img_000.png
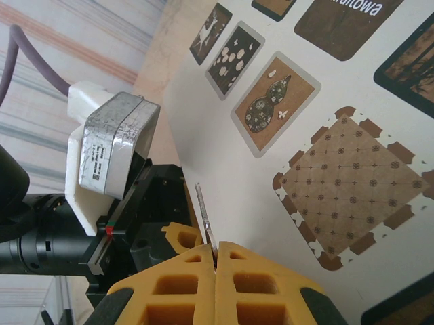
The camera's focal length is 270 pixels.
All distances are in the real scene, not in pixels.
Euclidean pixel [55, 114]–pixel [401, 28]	69.2 cm
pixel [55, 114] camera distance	61.9 cm
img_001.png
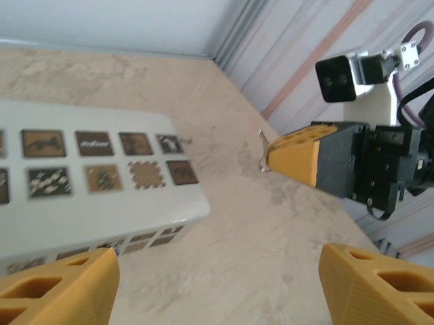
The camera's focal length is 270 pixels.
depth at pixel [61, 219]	23.9 cm
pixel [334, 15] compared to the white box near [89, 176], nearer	The white box near [89, 176]
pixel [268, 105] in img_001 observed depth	82.0 cm
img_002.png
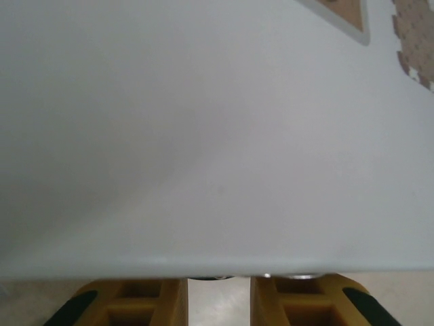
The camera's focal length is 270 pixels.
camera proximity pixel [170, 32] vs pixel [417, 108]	Pixel [170, 32]
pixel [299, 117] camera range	4.6 cm
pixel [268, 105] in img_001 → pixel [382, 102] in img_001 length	60.9 cm
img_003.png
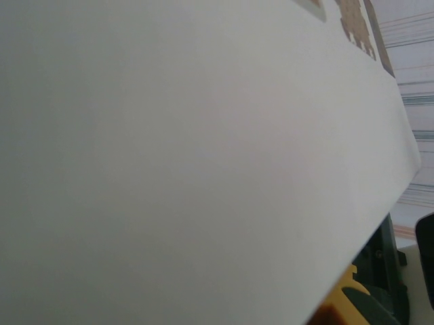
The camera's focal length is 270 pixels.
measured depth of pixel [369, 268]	13.7 cm
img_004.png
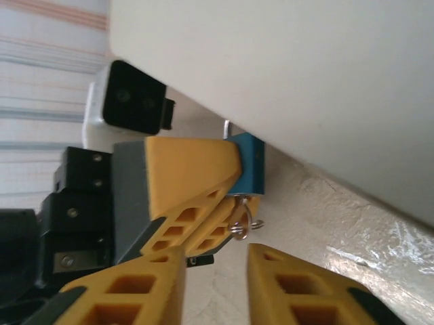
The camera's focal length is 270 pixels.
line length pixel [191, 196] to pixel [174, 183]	0.8 cm
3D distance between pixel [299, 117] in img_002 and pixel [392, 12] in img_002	5.0 cm
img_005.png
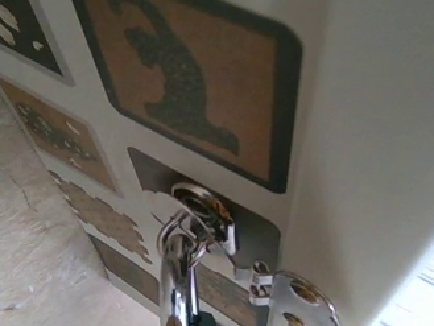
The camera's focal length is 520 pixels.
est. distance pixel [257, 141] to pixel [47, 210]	9.2 cm
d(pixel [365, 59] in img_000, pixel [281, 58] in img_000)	4.1 cm
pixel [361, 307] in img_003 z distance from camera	5.5 cm
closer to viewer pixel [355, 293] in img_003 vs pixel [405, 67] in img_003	Pixel [355, 293] in img_003
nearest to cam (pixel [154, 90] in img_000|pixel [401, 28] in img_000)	Pixel [401, 28] in img_000
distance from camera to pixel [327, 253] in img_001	8.8 cm
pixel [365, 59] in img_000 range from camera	8.8 cm
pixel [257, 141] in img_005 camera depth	6.5 cm
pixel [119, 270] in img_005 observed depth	16.9 cm
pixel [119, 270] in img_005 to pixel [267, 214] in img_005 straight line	10.5 cm
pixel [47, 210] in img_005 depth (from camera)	13.9 cm
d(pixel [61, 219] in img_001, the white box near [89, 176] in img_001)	5.5 cm
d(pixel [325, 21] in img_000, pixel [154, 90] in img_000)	43.9 cm
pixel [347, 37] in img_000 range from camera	9.6 cm
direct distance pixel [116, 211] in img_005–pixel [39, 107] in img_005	3.3 cm
